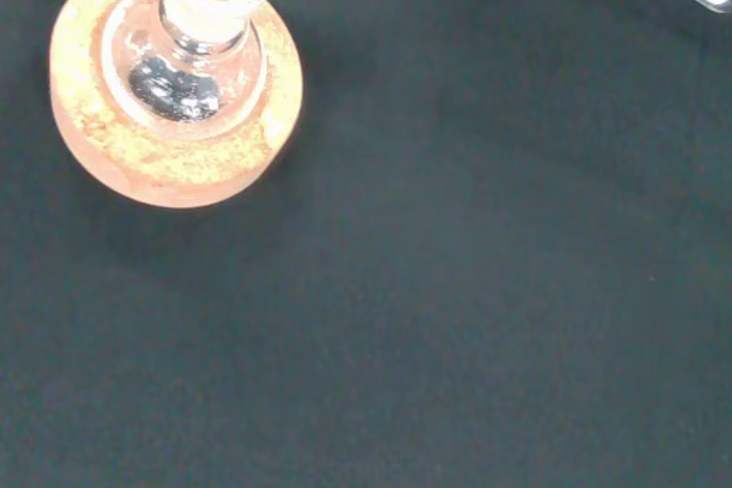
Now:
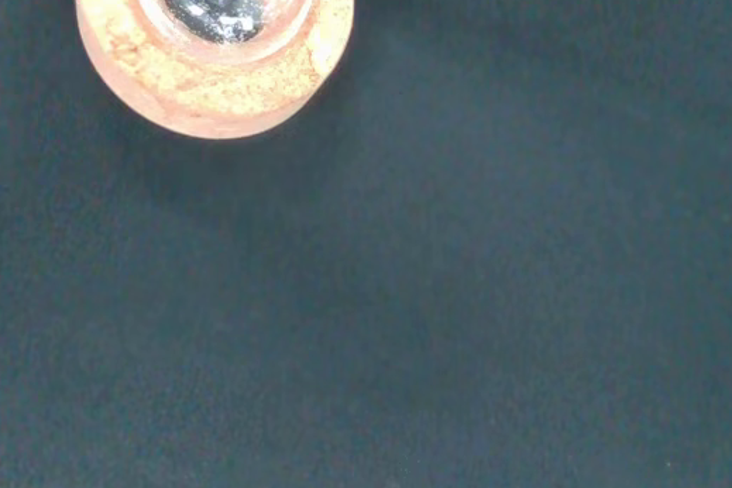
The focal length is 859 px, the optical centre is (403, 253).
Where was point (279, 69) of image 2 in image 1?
[235, 144]
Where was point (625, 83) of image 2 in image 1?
[553, 157]
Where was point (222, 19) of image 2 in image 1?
[183, 101]
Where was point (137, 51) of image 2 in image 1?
[106, 128]
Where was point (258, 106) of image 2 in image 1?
[215, 176]
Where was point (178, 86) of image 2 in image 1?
[142, 159]
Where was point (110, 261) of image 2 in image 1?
[77, 321]
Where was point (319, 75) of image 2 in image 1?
[271, 149]
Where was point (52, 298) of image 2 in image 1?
[22, 355]
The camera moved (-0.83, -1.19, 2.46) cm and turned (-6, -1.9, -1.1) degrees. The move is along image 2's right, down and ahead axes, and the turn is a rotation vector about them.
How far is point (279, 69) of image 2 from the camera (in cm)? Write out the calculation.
Match in image 1: (235, 144)
Lens distortion: small
Without the rotation = (235, 144) rotated by (6, 1.9, 1.1) degrees = (265, 49)
Shift in y = 49 - 69 = -20 px
Pixels from centre = 49 - 253 = -204 px
Depth = (focal length * move down - pixels from centre * move ahead) / shift = (859 * (-1.19) - (-204) * 2.46) / (-20) = (-1022.21 - (-501.84)) / (-20) = -520.37 / (-20) = 26.0 cm
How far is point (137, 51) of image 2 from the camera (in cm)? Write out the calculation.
Match in image 1: (106, 128)
Lens distortion: small
Without the rotation = (106, 128) rotated by (6, 1.9, 1.1) degrees = (135, 31)
Shift in y = 31 - 51 = -20 px
Pixels from centre = 31 - 253 = -222 px
Depth = (focal length * move down - pixels from centre * move ahead) / shift = (859 * (-1.19) - (-222) * 2.46) / (-20) = (-1022.21 - (-546.12)) / (-20) = -476.09 / (-20) = 23.8 cm
